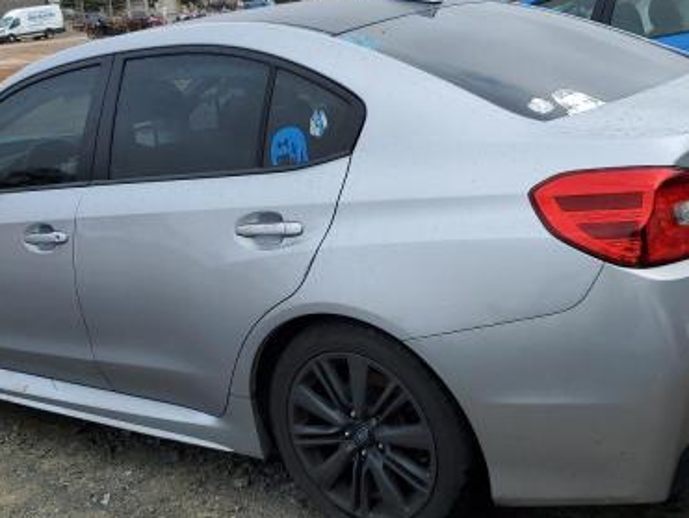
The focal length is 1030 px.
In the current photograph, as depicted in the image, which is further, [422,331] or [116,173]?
[116,173]

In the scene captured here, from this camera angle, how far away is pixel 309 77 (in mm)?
3171

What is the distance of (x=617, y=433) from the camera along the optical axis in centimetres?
260

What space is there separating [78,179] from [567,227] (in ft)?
6.16

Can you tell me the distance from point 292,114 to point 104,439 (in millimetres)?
1764

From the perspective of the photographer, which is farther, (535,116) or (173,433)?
(173,433)

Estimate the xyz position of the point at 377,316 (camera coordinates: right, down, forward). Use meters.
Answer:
(0.09, 0.16, 2.82)

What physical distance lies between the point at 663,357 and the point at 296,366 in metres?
1.11

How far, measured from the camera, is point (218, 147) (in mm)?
3335

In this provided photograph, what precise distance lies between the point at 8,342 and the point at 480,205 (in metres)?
2.15

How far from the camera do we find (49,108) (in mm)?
3901

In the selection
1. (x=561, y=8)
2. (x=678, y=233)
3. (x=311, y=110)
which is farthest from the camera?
(x=561, y=8)

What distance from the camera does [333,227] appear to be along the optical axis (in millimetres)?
2939

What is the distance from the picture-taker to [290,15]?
3566 mm

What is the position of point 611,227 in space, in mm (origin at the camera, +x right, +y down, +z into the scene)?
(649, -76, 2538)

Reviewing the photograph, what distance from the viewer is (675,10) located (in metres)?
7.25

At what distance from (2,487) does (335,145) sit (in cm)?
193

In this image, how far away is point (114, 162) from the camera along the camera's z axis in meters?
3.58

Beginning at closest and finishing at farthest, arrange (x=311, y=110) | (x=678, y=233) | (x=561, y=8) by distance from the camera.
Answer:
(x=678, y=233) → (x=311, y=110) → (x=561, y=8)

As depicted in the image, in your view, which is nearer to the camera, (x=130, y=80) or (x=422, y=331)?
(x=422, y=331)

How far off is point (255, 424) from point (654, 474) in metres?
1.27

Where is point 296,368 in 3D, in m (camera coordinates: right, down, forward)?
(-0.15, 0.33, 3.12)

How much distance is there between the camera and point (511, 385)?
2.66 m
